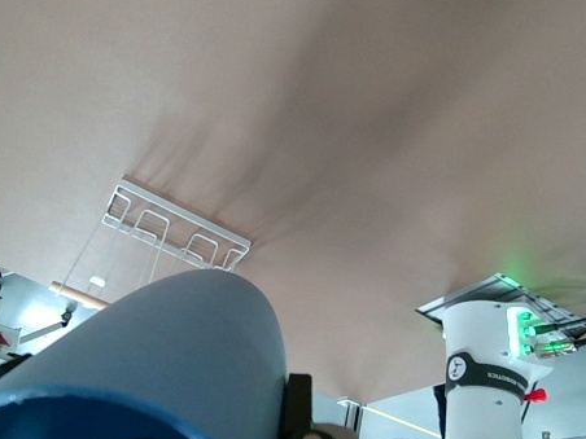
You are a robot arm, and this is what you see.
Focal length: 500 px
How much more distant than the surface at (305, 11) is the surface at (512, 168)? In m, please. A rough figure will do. 0.09
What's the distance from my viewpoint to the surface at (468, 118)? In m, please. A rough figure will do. 0.53
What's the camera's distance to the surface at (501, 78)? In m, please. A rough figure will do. 0.48
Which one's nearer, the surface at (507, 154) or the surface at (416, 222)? surface at (507, 154)
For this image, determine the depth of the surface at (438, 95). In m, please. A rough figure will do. 0.52
